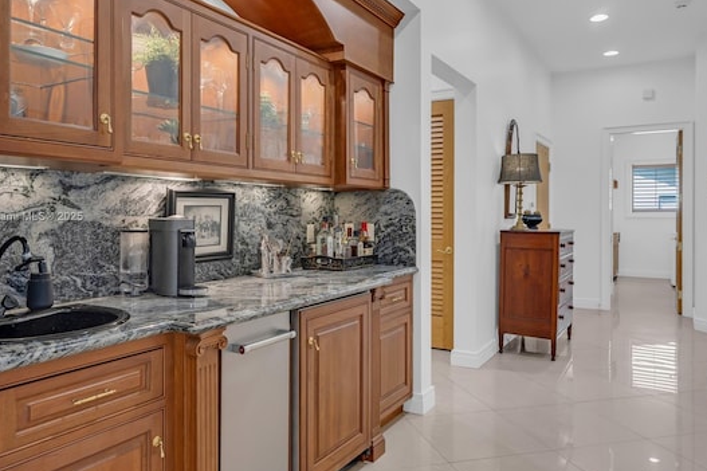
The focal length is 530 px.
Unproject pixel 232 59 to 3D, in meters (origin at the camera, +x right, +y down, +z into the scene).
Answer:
(-0.54, -0.79, 2.34)

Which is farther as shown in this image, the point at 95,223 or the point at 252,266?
the point at 252,266

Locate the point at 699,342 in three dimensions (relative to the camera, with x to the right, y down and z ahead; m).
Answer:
(3.40, 1.05, 5.36)

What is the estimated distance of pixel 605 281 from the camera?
7064 mm

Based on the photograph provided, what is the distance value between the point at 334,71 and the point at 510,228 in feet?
9.07

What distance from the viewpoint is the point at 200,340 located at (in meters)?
1.69

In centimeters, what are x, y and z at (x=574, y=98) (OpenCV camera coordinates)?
(301, -186, 726)

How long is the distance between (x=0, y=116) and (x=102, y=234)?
754mm

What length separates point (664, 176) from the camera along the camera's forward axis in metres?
10.1

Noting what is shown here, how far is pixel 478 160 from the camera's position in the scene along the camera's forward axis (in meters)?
4.38

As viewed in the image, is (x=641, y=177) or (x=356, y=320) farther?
(x=641, y=177)

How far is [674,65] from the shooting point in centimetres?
673

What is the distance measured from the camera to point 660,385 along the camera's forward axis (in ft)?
13.2

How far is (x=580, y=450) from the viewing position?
2.95 metres

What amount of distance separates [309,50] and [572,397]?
2.91 metres

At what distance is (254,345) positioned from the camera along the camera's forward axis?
1933 mm

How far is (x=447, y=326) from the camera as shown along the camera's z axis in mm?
4787

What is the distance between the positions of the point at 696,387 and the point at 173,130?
13.3ft

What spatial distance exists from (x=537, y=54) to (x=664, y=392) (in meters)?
4.19

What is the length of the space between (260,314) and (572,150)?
640cm

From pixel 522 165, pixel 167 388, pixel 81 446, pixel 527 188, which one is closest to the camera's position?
pixel 81 446

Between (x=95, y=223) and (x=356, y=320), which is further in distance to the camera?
(x=356, y=320)

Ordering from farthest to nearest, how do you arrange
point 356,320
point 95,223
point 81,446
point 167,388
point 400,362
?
point 400,362 → point 356,320 → point 95,223 → point 167,388 → point 81,446
